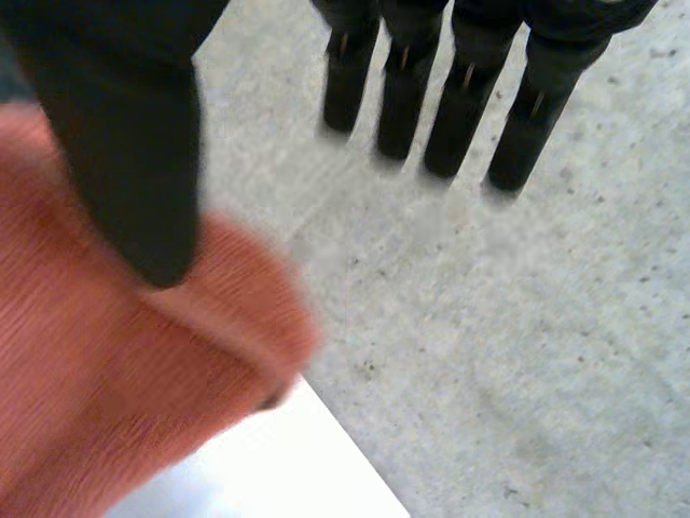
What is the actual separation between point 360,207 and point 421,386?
0.238 meters

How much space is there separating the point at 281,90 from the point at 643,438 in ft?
2.034

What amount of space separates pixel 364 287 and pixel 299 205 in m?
0.150

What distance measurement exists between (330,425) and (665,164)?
0.478 m

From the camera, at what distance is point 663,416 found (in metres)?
0.427

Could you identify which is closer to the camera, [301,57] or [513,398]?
[513,398]

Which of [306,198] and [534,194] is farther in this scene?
[306,198]

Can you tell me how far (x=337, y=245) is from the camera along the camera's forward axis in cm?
56.7

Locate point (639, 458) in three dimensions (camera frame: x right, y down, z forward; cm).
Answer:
(30.4, 20.7, 42.9)

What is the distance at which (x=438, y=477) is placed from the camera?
1.599 ft

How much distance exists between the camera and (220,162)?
0.648m

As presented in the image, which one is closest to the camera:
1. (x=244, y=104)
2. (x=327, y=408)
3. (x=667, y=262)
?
(x=667, y=262)

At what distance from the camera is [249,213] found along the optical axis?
24.34 inches

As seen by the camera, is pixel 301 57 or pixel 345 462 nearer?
pixel 345 462

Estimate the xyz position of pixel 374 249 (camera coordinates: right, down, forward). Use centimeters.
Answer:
(4.3, -0.7, 55.0)

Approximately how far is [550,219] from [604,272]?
0.080 metres

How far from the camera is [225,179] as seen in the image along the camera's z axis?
640mm

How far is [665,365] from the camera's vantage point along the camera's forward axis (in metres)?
0.432

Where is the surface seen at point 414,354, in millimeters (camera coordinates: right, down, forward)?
(89, 120, 515)

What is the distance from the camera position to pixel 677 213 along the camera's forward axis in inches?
17.61

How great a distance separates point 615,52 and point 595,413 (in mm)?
409

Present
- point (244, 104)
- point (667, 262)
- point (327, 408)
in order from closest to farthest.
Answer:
point (667, 262)
point (327, 408)
point (244, 104)

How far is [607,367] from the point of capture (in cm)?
44.9
